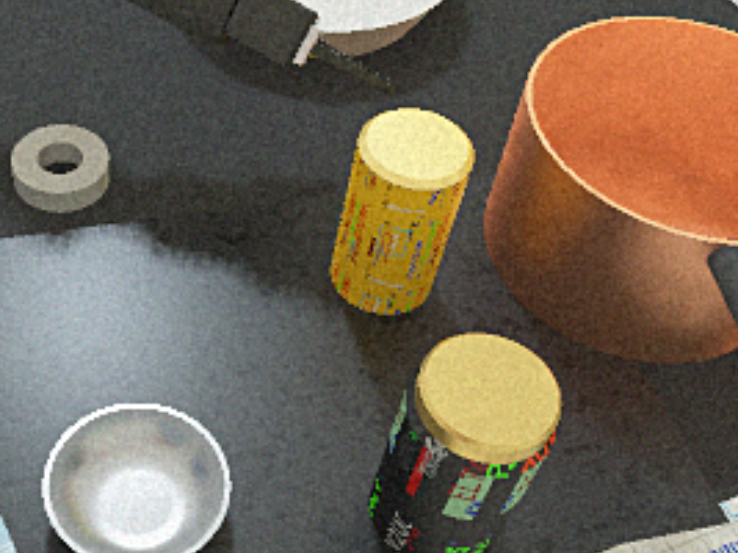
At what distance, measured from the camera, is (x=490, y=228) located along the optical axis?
0.734 metres

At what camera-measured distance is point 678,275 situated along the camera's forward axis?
63.5cm

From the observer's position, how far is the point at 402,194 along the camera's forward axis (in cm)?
60.2

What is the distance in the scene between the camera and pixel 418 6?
90.2 cm

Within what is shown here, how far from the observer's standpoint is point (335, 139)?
2.598 ft

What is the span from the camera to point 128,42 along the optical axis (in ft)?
2.715

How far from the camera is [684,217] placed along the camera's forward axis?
0.785 meters

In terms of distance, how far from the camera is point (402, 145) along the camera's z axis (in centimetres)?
61.4

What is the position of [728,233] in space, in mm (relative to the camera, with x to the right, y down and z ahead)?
(241, -29, 781)

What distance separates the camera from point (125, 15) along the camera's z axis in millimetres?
849
